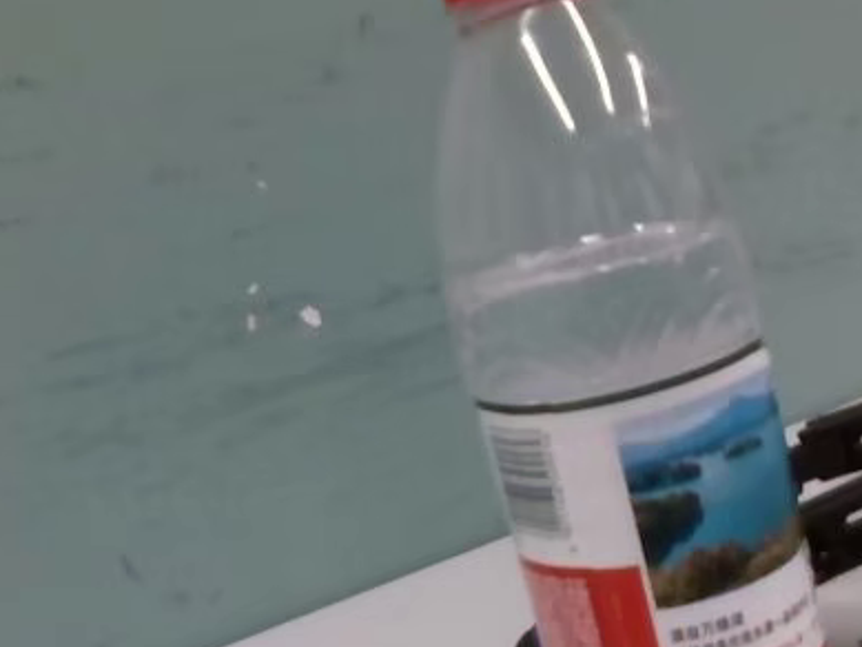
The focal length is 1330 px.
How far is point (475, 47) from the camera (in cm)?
27.7
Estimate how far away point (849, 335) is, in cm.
66.7
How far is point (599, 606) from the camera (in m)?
0.284
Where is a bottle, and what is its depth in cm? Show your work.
Position in the image: (601, 302)
Edges: (485, 425), (768, 362)
Size in pixels = sqrt((768 - 485)**2 + (425 - 362)**2) = 290 px
Actual size ~ 5.9 cm
Depth = focal length * actual size / size in pixels = 1330 * 5.9 / 290 = 27.1 cm
